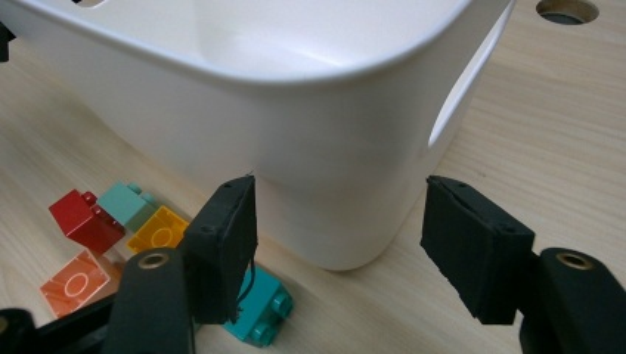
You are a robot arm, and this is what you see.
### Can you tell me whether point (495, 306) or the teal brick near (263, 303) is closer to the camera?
Point (495, 306)

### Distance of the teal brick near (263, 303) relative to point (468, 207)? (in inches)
4.4 in

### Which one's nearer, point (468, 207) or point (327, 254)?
Point (468, 207)

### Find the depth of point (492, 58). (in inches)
10.8 in

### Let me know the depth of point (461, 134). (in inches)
9.2 in

